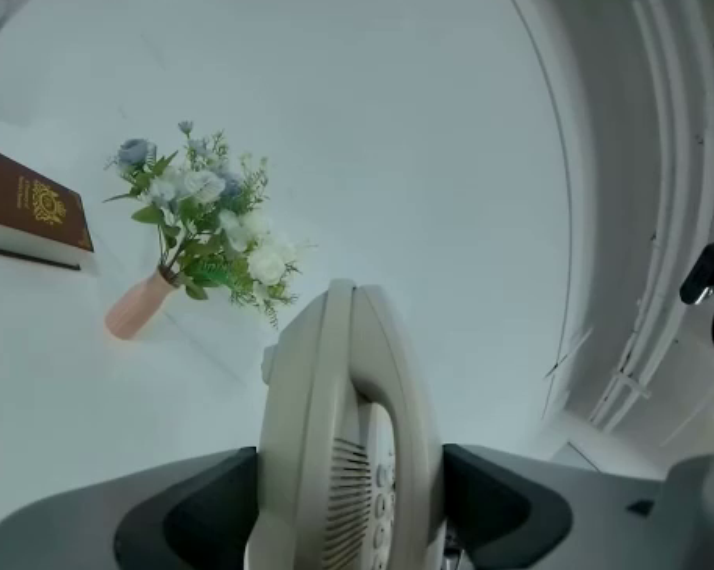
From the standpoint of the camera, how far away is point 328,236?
52.2 cm

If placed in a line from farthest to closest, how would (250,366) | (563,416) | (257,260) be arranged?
(563,416) → (250,366) → (257,260)

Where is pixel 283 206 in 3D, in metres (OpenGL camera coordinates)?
(-0.149, 0.164, -0.474)

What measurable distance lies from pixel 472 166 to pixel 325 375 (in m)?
0.690

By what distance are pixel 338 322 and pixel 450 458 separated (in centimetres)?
7.9

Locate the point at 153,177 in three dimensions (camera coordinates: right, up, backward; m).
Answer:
(-0.238, 0.140, -0.224)

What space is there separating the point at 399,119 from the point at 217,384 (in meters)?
0.712

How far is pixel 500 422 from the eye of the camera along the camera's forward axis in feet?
3.655

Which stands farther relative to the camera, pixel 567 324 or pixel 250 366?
pixel 567 324

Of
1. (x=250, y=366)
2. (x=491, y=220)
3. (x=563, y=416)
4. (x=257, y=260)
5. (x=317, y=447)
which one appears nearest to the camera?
(x=317, y=447)

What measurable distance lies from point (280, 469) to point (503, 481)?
0.086 metres

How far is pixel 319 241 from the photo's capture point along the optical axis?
1.700ft

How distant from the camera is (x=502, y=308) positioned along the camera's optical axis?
78.5 cm

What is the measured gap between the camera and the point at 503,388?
0.978 meters

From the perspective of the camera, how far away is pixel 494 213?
65.2 cm

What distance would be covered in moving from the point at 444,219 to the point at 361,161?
25.7 centimetres

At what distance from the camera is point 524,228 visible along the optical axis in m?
0.710

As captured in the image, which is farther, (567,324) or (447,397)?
(567,324)

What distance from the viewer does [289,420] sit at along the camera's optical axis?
0.086 meters

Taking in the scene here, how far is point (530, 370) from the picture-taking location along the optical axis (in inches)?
40.34

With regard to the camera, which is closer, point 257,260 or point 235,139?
point 257,260

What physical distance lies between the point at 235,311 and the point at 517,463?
1.801 ft

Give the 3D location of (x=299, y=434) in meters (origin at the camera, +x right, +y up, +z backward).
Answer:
(-0.023, -0.060, -0.081)
